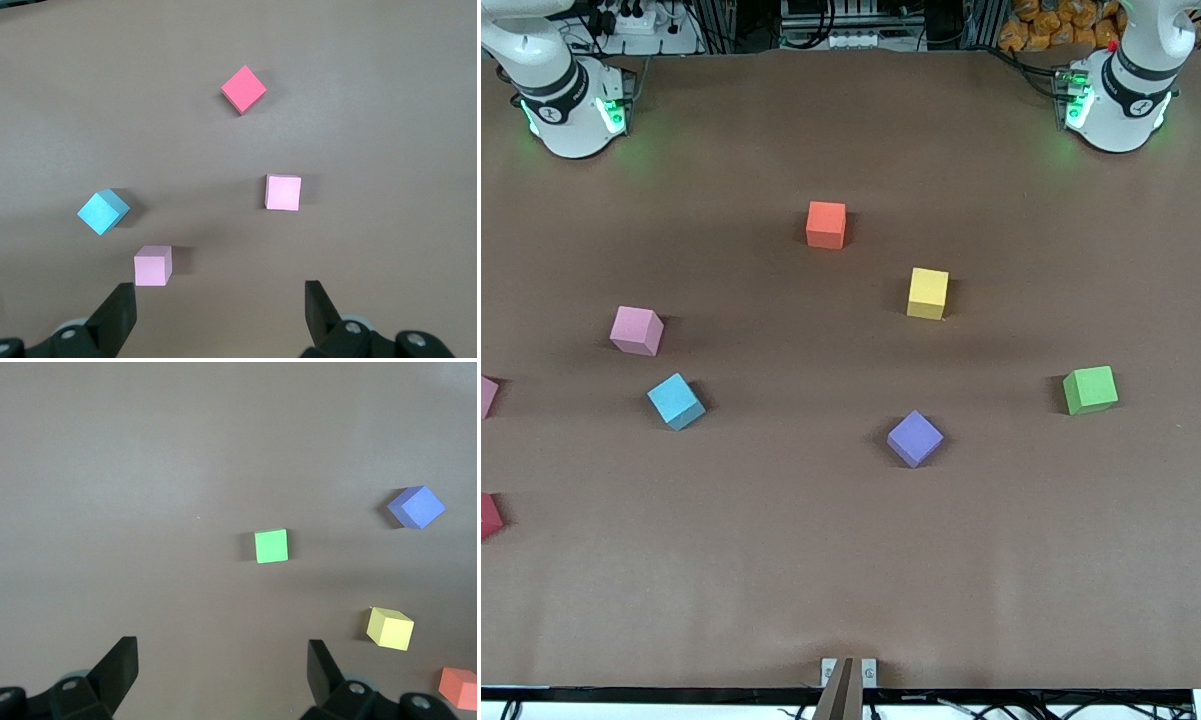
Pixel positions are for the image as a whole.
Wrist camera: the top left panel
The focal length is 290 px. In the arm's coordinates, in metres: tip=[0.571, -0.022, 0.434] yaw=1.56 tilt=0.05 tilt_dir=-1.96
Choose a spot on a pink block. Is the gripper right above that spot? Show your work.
Pink block: at (153, 264)
Spot straight below the gripper: (242, 188)
Offset right in the picture: about -0.173 m
Offset up in the picture: about -0.138 m
Picture right, in the arm's axes = (cos(yaw), sin(yaw)) = (cos(1.56), sin(1.56)) = (0.011, 1.000)
Picture up, in the arm's axes = (-sin(yaw), cos(yaw)) = (-1.000, 0.011)
Move = offset right * picture right + offset up * picture up = -0.173 * (0.011, 1.000) + (-0.138) * (-1.000, 0.011) = (0.136, -0.175) m
Goal = tip + move = (0.571, -0.022) + (0.136, -0.175) = (0.707, -0.197) m
Distance to move = sqrt(0.136^2 + (-0.175)^2) = 0.222 m
Lined up (within 0.02 m)? 0.222 >= 0.02, so no
